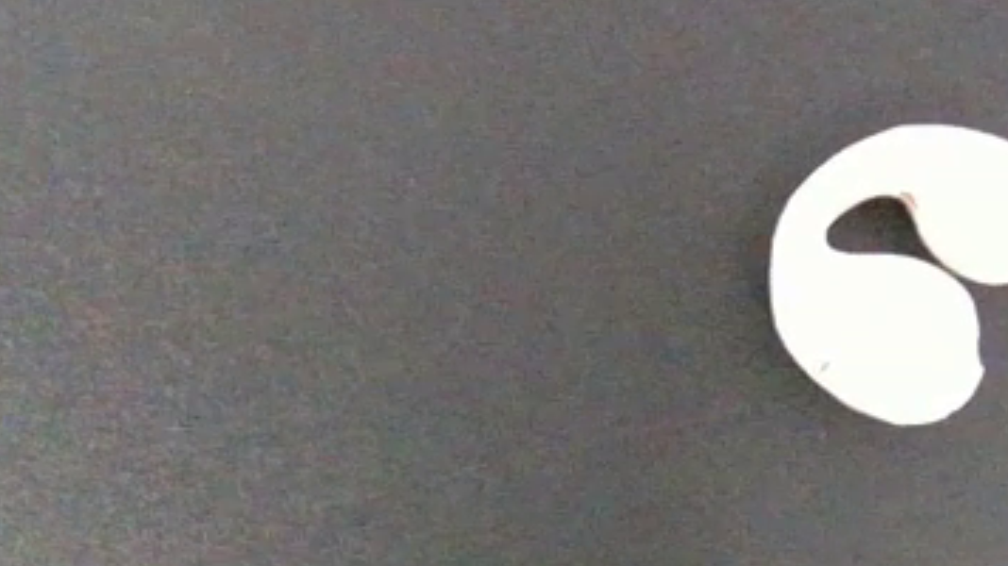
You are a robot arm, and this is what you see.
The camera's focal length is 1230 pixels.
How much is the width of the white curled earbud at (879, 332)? 1.9 cm.
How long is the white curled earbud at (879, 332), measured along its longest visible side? 2.8 cm.
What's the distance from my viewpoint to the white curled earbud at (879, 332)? 11.4 cm.
